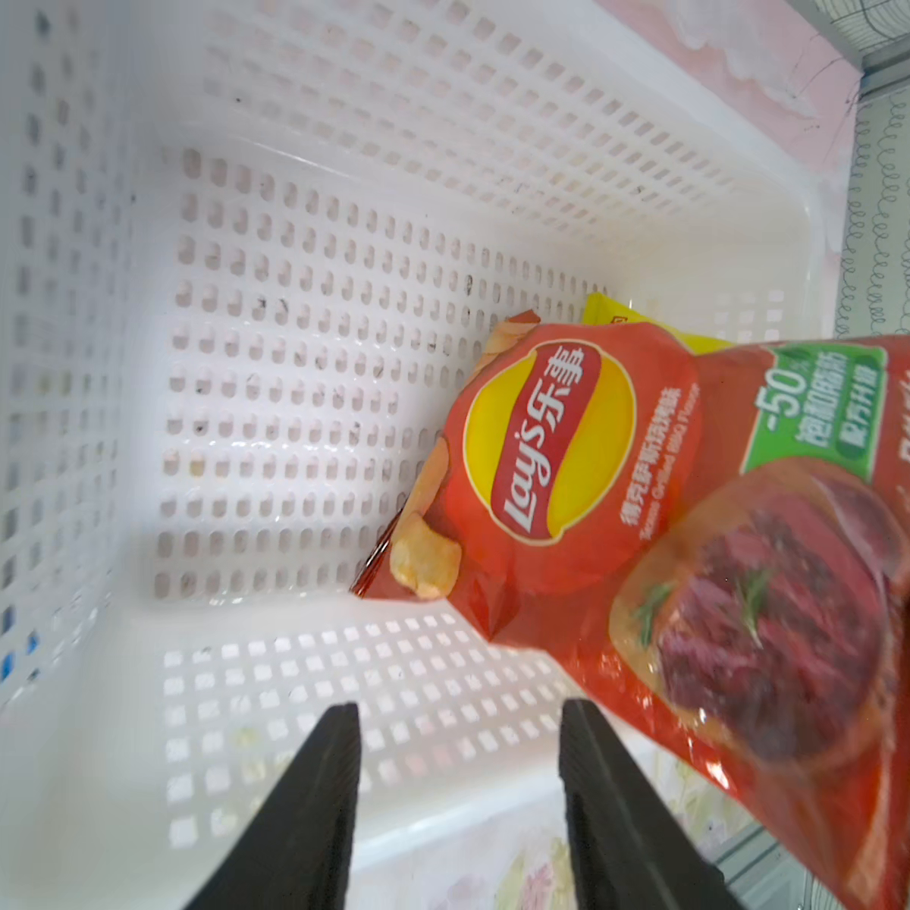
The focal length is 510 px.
Along the gripper's forward direction, how far do the fingertips have left to the red bag located at (669, 516)?
1. 7 cm
2. 4 cm
-> 1
Looking at this frame, how far are the fingertips from the basket located at (224, 216)?
1. 20 cm
2. 29 cm
-> 1
Relative to my fingertips, how far to the side is the red bag located at (669, 516)?
1. left: 7 cm
2. right: 7 cm
-> 2
